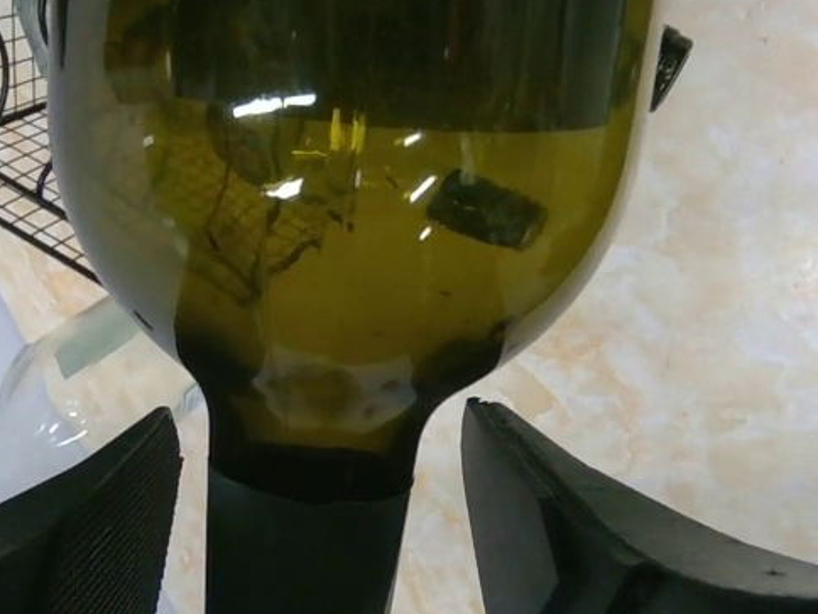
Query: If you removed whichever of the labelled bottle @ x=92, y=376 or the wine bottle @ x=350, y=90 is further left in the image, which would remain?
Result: the wine bottle
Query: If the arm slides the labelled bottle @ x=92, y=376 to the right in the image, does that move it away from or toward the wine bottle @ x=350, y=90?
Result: toward
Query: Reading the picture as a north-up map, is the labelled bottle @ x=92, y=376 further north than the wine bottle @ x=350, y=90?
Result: no
